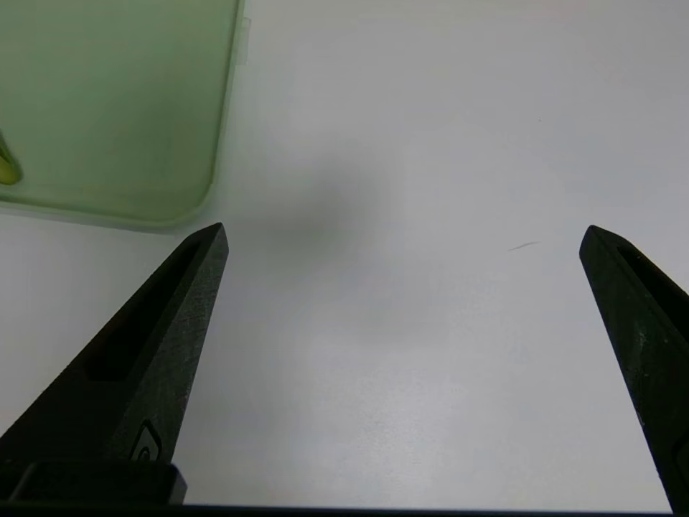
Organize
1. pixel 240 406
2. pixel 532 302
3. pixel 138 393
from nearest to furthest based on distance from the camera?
pixel 138 393 < pixel 240 406 < pixel 532 302

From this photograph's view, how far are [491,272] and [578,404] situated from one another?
0.339ft

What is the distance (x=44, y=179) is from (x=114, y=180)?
0.039 meters

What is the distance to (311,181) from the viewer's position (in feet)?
0.953

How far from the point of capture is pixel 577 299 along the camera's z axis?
30.0 cm

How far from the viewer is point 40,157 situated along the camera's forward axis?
276 millimetres

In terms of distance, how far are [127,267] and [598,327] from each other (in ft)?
0.980

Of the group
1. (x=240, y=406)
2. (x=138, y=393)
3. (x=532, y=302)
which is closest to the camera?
(x=138, y=393)

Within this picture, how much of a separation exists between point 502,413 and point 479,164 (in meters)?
0.160

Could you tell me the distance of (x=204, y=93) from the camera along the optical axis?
288 millimetres

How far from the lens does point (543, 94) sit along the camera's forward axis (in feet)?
1.016

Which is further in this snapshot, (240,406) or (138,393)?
(240,406)

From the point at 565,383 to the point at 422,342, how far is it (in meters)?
0.099

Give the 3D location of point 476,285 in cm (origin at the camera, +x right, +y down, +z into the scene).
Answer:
(8.4, 1.7, 29.5)

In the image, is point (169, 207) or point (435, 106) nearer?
point (169, 207)

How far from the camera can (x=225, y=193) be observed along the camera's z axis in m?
0.285

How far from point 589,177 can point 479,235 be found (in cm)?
8.9

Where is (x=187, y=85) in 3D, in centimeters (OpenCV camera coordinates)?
(-9.5, -10.5, 28.8)

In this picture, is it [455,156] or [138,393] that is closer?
[138,393]

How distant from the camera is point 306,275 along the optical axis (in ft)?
0.938

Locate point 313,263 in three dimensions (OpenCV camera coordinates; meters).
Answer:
(-0.019, 0.003, 0.287)

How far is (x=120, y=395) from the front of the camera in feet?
0.229

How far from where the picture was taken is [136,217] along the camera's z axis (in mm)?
279
